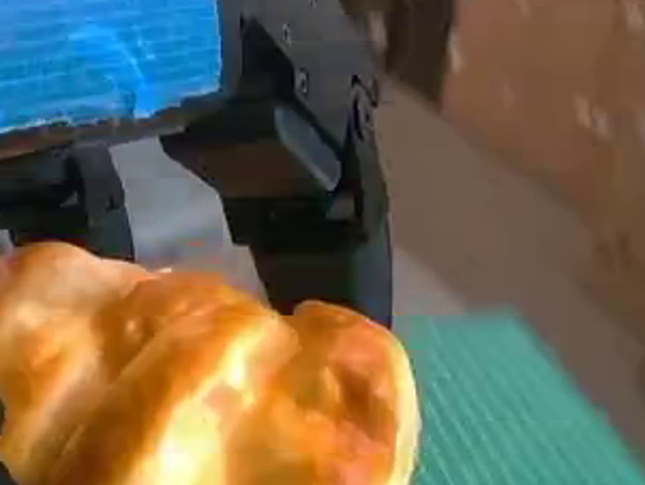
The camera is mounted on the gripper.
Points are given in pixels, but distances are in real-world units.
what is distance between the point at column 583, row 26 and the point at column 403, row 164 54 centimeters.
What's the camera depth reading for the point at column 583, row 26? 192 centimeters.
The point at column 626, row 39 is how far from the camera? 183 centimeters.
Checking: how far is the point at column 436, row 224 from my camera right now? 194 centimeters.
At what distance from the camera does the point at column 476, row 76 appear? 228 centimeters.
